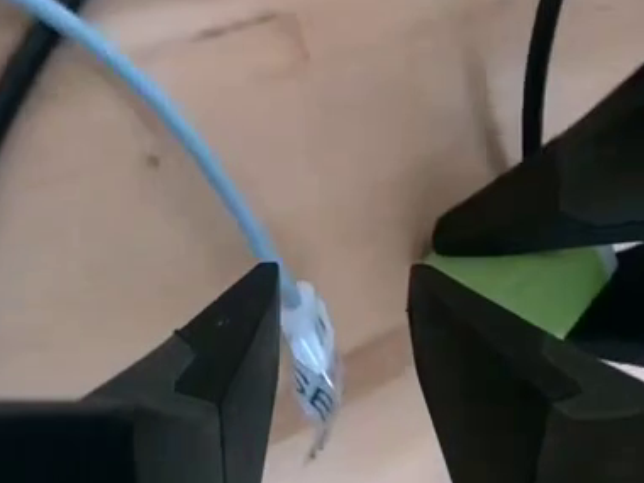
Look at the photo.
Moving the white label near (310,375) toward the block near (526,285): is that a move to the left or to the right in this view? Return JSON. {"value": "right"}
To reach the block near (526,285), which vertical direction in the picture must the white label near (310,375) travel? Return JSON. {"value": "up"}
